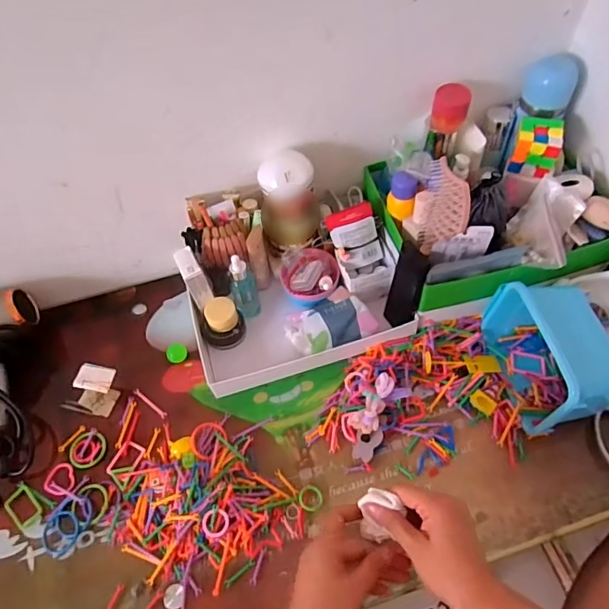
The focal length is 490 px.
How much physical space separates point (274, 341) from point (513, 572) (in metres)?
0.86

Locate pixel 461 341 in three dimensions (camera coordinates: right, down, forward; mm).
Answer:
(220, 52, 677)

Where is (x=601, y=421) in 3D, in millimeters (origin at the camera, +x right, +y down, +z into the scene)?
(373, 147, 608)

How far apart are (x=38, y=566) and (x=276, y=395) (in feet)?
1.12

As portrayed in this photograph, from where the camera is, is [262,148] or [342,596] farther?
[262,148]

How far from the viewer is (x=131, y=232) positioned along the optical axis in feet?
2.30

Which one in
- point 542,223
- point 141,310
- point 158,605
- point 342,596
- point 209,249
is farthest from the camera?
point 141,310

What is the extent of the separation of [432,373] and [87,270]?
53.6cm

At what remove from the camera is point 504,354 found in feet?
2.16

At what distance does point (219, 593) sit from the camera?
1.781 feet

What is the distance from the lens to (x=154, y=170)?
624 millimetres

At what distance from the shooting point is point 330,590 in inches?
15.68

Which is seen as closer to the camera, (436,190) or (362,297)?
(436,190)

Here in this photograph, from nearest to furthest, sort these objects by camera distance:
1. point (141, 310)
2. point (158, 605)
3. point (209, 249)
1. point (158, 605)
2. point (209, 249)
3. point (141, 310)

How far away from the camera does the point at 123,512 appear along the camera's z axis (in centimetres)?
59.1

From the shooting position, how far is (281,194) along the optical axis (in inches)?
24.98

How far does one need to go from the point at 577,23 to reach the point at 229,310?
57.6cm

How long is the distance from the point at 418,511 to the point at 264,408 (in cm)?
28.6

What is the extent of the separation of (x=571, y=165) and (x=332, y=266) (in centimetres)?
36.7

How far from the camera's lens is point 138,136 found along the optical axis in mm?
600

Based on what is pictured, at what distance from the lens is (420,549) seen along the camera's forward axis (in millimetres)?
410

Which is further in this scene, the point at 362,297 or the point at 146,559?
the point at 362,297

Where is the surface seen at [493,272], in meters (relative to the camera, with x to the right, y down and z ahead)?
(0.244, -0.042, 0.626)
